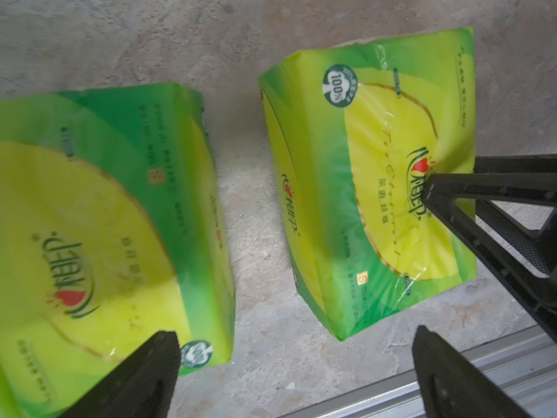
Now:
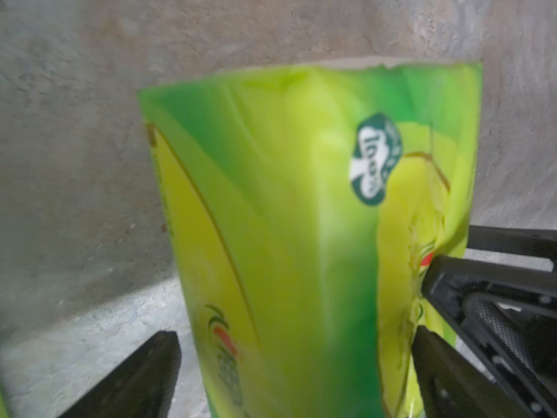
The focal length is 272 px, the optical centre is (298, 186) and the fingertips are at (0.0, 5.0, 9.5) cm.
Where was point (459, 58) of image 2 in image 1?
out of view
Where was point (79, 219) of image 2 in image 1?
[259, 126]
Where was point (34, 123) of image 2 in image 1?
[241, 70]
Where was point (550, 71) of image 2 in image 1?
out of view
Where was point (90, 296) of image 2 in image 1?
[262, 174]
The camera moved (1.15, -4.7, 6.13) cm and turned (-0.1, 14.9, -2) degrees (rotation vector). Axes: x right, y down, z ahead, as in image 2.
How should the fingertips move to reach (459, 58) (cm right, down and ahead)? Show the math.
Match in image 1: out of view, so can't triangulate
Estimated depth ≈ 15.7 cm
Right of the camera ≈ 9.3 cm
Down from the camera ≈ -7.0 cm
Offset = (right, down, depth) - fingertips = (9.3, -7.0, 15.7) - (0.0, 5.0, 9.5) = (9.3, -12.0, 6.2) cm
Would the fingertips close on that exact spot? no
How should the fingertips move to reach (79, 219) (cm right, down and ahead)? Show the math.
Match in image 1: (259, 126)
Lens distortion: small
With the camera's turn undone = (259, 126) rotated by (0.1, -14.9, 2) degrees = (185, 118)
Disparity in x = 185 - 79 = 106 px
Pixels from centre = 185 - 298 = -113 px
Depth = (focal length × move right - pixels from centre × move ahead) / disparity = (272 × 1.15 - (-113) × 6.13) / 106 = (312.8 - (-692.69)) / 106 = 1005.49 / 106 = 9.5 cm
Right of the camera = (x - centre x) × depth / focal length = (79 - 298) × 9.5 / 272 = -7.6 cm
Down from the camera = (y - centre y) × depth / focal length = (219 - 186) × 9.5 / 272 = 1.2 cm
Offset = (right, down, depth) - fingertips = (-7.6, 1.2, 9.5) - (0.0, 5.0, 9.5) = (-7.6, -3.8, 0.0) cm
Would the fingertips close on that exact spot? no
